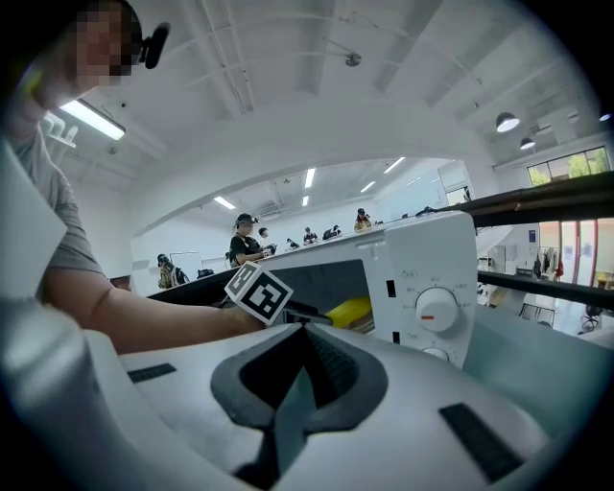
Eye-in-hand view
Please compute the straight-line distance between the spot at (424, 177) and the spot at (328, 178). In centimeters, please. ~325 centimeters
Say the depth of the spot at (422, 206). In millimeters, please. ~4007 millimeters
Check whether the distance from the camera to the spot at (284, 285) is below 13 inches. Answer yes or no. yes
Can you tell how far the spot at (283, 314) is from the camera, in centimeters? ~21 centimeters
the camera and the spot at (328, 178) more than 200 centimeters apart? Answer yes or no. yes
